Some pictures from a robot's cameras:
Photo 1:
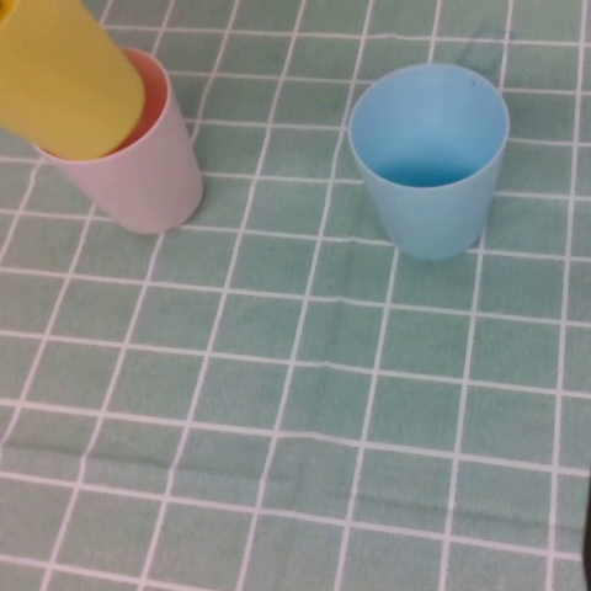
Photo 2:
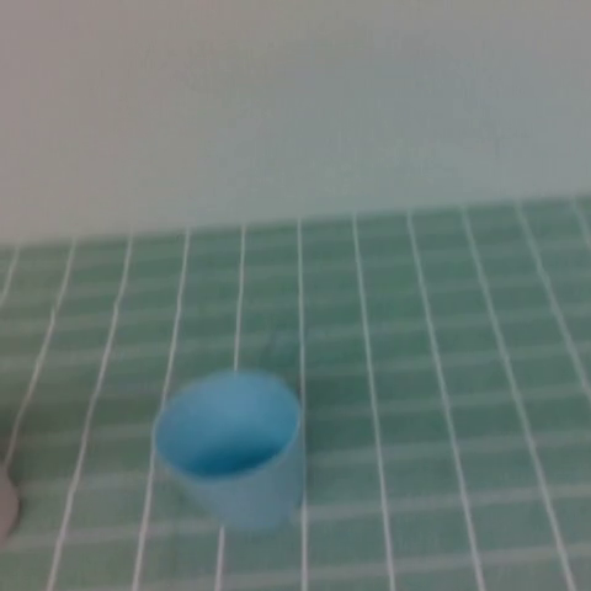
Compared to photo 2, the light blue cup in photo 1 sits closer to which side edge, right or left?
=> right
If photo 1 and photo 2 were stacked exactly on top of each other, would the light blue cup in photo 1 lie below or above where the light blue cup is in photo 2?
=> above
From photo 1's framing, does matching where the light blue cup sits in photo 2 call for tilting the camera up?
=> yes
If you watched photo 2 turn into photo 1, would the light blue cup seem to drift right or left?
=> right
